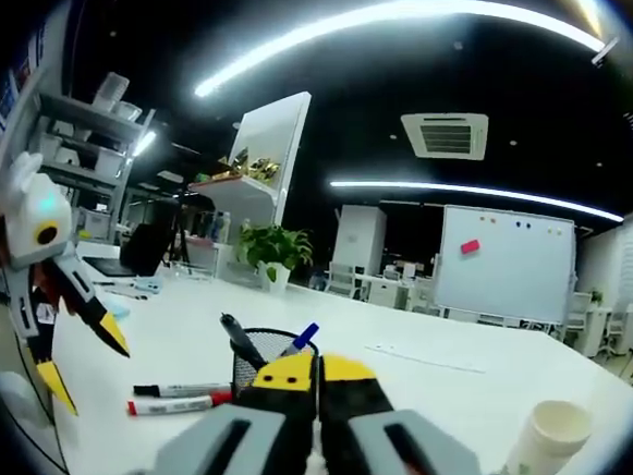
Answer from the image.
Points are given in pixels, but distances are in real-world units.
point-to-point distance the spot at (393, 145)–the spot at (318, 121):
1.1 meters
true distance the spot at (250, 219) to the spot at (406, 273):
4.4 meters
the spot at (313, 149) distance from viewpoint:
3.5 meters
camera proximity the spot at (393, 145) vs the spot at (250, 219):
the spot at (250, 219)
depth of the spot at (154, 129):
2.9 meters
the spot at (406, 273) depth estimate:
4.9 meters
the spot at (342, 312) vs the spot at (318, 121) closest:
the spot at (342, 312)
